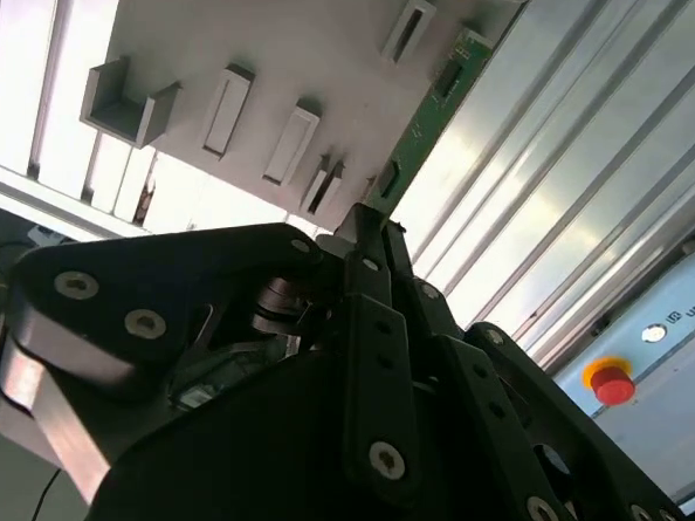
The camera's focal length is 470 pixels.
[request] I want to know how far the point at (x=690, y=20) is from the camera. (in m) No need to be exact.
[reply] 0.27 meters
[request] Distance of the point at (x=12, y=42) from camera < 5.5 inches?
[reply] no
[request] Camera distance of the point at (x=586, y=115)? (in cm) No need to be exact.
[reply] 30 centimeters
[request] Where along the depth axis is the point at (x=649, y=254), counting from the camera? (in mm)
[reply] 351 millimeters
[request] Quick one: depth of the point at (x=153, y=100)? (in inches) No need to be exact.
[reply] 10 inches
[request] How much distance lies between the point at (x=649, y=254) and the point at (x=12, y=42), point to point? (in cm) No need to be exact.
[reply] 46 centimeters
